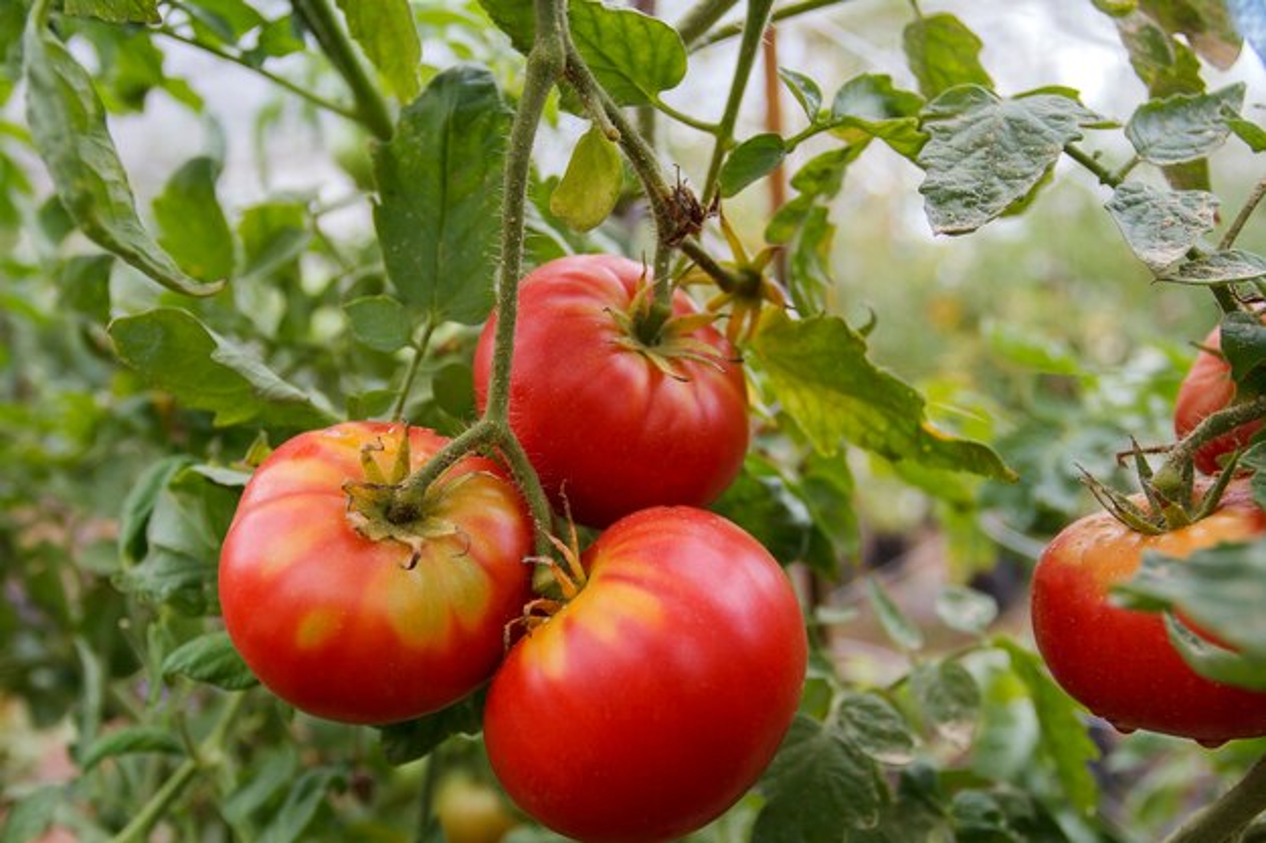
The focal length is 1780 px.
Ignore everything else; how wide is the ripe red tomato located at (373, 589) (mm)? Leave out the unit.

80

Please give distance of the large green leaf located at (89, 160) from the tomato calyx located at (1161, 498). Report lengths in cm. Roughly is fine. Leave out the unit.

29

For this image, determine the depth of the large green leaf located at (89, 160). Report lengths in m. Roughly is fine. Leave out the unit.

0.42

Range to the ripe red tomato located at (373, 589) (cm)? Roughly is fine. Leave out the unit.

46

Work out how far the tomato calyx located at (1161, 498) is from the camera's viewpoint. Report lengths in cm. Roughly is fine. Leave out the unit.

47

